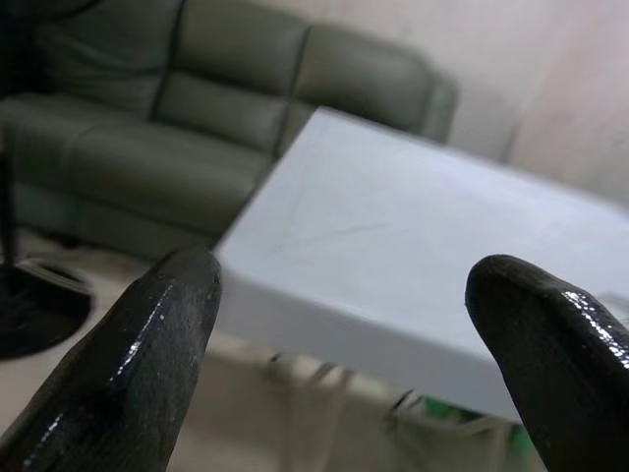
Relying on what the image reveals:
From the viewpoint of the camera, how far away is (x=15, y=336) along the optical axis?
0.89 meters

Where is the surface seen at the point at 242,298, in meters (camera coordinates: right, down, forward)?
(-0.047, 0.038, 0.240)

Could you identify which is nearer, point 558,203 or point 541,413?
point 541,413

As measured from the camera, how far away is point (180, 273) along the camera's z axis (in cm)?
8.0

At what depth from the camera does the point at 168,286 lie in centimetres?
7.4

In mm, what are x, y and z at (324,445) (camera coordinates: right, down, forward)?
(6, 386, 731)

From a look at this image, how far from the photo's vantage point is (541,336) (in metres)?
0.07

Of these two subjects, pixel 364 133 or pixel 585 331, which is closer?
pixel 585 331

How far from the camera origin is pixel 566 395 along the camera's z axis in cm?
6.8

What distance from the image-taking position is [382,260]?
31.2 centimetres

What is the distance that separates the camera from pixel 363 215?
1.282 feet

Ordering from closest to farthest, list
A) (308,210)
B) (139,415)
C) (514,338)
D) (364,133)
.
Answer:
(139,415), (514,338), (308,210), (364,133)

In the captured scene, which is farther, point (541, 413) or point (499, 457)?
point (499, 457)

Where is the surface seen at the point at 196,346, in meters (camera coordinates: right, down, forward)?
(-0.026, 0.023, 0.083)

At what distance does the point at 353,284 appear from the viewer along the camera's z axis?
26.5cm

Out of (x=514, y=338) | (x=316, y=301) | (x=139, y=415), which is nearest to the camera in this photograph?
(x=139, y=415)

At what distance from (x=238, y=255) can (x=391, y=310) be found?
0.10 m

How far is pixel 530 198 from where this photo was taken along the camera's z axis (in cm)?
71.9

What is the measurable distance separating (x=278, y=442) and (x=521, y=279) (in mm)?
948

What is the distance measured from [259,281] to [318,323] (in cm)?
4.3

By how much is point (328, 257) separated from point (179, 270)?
212 mm

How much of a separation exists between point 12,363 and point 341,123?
85.2cm

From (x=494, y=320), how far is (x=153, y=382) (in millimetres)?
71
